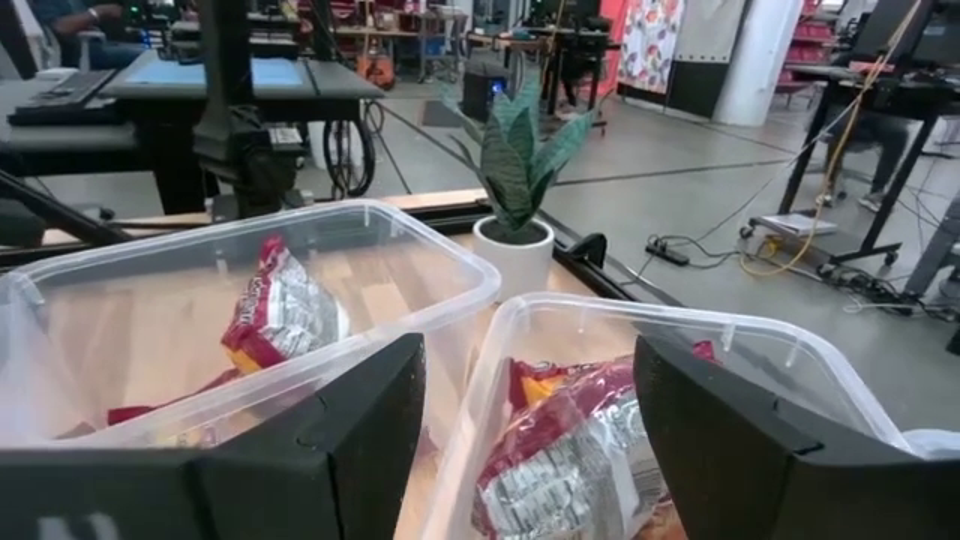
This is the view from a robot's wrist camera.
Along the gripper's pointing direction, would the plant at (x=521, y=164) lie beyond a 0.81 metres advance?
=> no
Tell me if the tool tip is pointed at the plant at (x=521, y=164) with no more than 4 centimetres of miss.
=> yes
